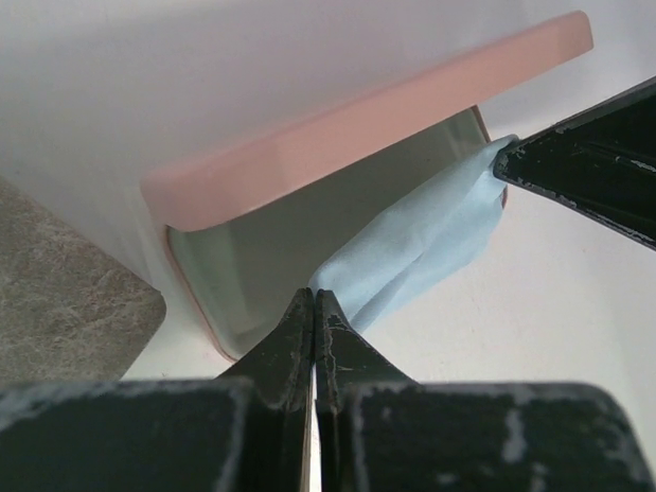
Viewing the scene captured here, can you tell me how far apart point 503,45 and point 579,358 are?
20.6cm

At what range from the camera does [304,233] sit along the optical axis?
194mm

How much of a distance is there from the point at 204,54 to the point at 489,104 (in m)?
0.15

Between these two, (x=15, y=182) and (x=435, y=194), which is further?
(x=435, y=194)

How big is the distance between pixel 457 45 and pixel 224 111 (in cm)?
13.4

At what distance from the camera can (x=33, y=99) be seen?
0.16m

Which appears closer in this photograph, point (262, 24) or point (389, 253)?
point (389, 253)

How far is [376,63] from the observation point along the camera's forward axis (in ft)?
0.72

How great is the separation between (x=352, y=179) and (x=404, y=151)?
1.30 inches

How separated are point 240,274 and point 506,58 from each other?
4.73 inches

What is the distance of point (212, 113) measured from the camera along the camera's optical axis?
18.4 centimetres

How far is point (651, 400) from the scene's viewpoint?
11.88 inches

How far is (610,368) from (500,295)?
0.342 ft

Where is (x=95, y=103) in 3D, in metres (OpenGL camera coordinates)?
(-0.085, 0.052, -0.165)

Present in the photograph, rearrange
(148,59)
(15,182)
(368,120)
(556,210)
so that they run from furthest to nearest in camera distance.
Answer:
(556,210) > (148,59) > (15,182) > (368,120)

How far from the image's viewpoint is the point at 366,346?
96 mm

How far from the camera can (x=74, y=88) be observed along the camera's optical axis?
0.16m

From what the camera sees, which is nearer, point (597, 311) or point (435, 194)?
point (435, 194)

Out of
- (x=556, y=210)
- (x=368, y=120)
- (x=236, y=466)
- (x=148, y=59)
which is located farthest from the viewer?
(x=556, y=210)

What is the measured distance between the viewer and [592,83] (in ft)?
0.94

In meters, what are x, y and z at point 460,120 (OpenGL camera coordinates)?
(0.066, 0.062, -0.227)

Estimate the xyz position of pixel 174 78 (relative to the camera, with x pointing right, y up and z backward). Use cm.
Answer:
(-6.0, 6.5, -17.8)

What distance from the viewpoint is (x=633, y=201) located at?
0.549ft
